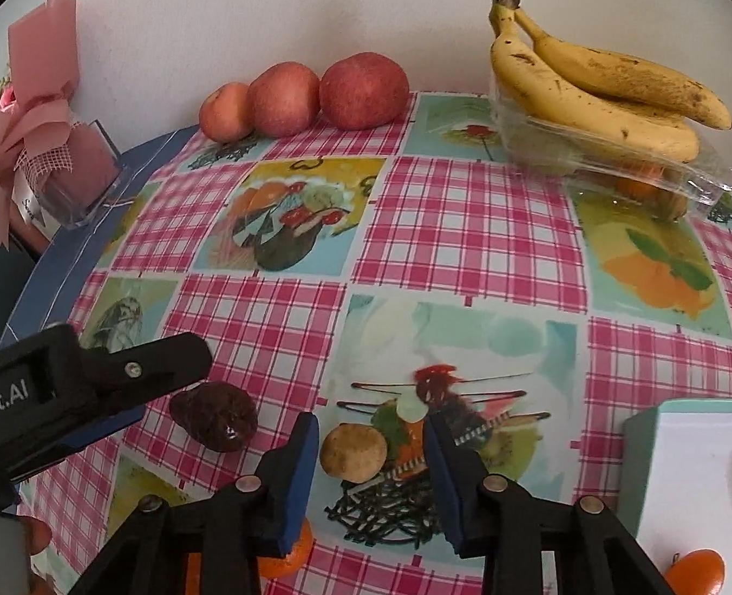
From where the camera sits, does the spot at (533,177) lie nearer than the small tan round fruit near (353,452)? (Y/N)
N
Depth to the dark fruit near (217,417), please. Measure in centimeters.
12.3
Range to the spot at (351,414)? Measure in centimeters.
14.2
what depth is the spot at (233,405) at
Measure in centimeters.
12.8
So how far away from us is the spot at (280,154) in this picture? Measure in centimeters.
27.5
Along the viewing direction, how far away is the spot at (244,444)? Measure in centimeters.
13.0
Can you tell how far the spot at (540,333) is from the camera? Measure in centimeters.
14.1
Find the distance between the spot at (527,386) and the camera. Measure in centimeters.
13.2
